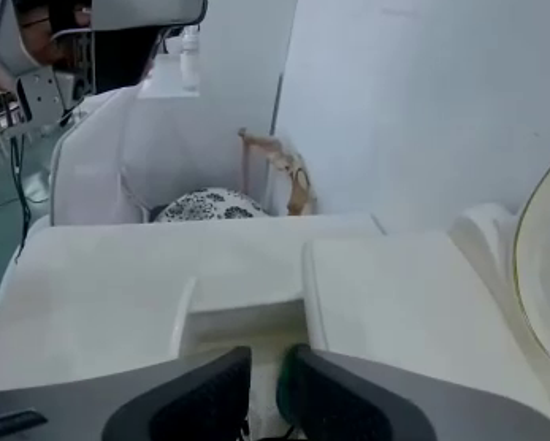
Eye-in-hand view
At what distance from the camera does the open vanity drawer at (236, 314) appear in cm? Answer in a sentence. The distance between the lens and the open vanity drawer at (236, 314) is 13.7cm.
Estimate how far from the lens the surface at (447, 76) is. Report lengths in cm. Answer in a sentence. The z-distance from the camera to the surface at (447, 76) is 18.9cm.
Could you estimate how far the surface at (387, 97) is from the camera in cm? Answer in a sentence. The surface at (387, 97) lies at roughly 28.0cm from the camera.
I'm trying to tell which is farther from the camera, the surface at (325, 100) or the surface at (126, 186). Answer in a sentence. Comparing the surface at (126, 186) and the surface at (325, 100), the more distant object is the surface at (126, 186).
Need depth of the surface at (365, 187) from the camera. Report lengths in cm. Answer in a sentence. The surface at (365, 187) has a depth from the camera of 34.6cm.
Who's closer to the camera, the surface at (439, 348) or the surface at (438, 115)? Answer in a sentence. Between the surface at (439, 348) and the surface at (438, 115), the one that comes first in depth is the surface at (439, 348).
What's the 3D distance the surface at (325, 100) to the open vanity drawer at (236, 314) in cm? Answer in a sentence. In the real scene, the surface at (325, 100) and the open vanity drawer at (236, 314) are separated by 44.0cm, point to point.
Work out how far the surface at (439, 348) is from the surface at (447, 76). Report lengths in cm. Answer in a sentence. The actual distance between the surface at (439, 348) and the surface at (447, 76) is close to 24.3cm.
